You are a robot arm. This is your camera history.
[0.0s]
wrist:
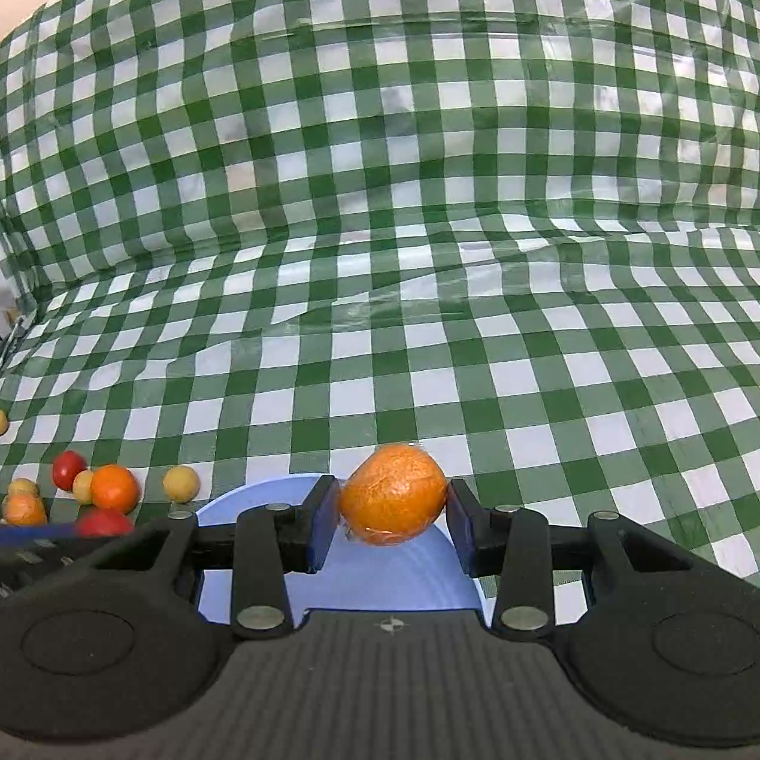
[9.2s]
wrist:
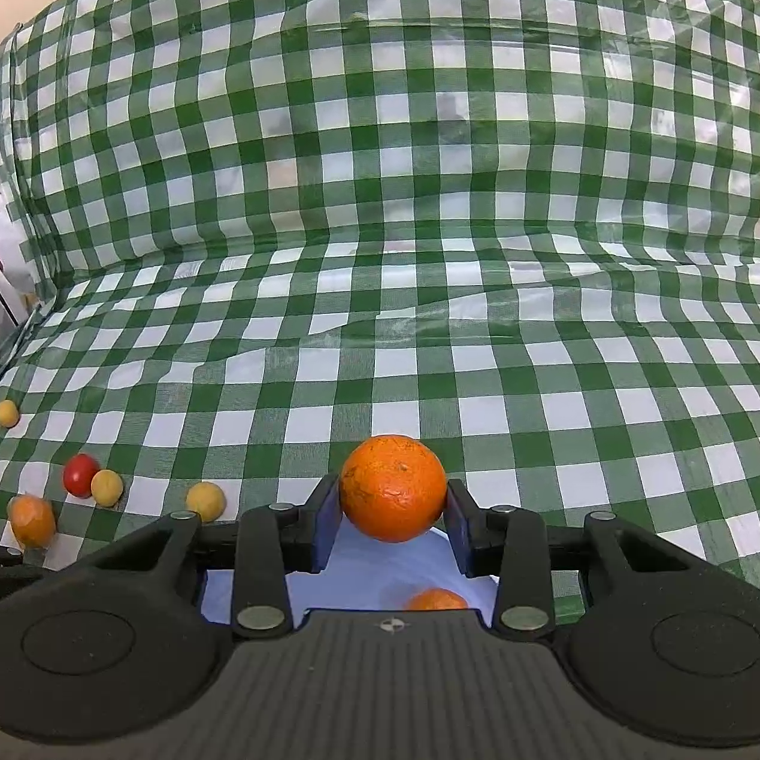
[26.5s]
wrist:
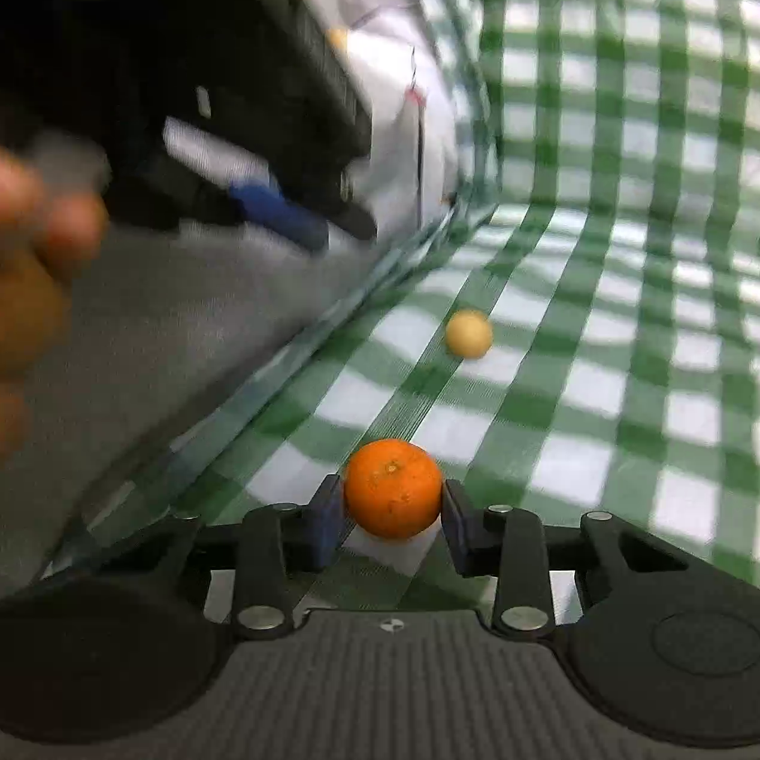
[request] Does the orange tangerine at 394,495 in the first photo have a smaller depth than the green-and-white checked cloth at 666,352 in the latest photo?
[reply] Yes.
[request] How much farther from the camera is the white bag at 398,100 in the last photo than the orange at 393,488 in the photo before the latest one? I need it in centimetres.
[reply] 15.6 cm.
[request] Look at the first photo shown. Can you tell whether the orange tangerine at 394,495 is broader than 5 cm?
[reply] No.
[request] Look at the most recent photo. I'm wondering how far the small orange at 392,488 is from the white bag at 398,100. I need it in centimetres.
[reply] 29.0 cm.
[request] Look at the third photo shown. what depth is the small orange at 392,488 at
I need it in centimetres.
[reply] 12.7 cm.
